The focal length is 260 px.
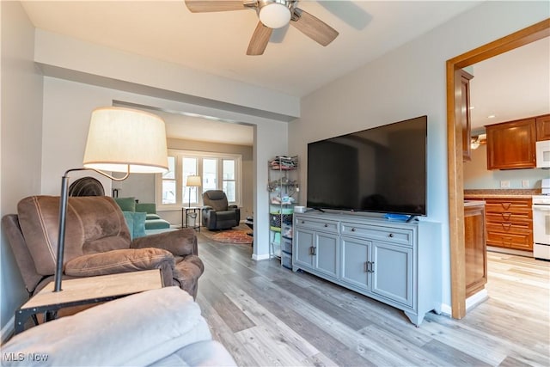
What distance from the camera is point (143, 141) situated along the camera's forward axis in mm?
1126

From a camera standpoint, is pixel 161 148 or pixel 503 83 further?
pixel 503 83

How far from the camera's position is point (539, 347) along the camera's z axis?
5.68 ft

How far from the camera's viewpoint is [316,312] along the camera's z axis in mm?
2236

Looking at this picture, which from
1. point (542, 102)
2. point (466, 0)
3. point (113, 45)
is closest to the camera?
point (466, 0)

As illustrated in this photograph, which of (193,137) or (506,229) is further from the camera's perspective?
(193,137)

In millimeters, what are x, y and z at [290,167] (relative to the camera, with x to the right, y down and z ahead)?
(246, -253, 3973)

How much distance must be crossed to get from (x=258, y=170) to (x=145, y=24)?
2.29m

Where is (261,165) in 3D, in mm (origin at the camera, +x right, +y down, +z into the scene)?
(-208, -282, 4016)

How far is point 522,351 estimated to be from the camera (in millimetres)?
1694

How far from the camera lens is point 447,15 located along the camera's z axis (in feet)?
7.04

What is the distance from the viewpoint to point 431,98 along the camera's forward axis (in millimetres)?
2344

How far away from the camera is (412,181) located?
2.26 meters

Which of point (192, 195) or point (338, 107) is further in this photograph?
point (192, 195)

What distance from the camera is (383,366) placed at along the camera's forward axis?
155 centimetres

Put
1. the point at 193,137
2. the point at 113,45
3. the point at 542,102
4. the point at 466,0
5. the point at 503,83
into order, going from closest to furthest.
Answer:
1. the point at 466,0
2. the point at 113,45
3. the point at 503,83
4. the point at 542,102
5. the point at 193,137

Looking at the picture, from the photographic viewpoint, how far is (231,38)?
245 centimetres

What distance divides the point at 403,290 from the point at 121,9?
326 cm

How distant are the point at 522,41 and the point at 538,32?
0.34 feet

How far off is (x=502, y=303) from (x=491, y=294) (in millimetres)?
236

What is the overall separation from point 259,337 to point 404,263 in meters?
1.30

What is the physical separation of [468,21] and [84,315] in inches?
119

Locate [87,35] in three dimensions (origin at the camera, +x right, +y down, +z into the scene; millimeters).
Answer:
(-1775, -1398, 2428)
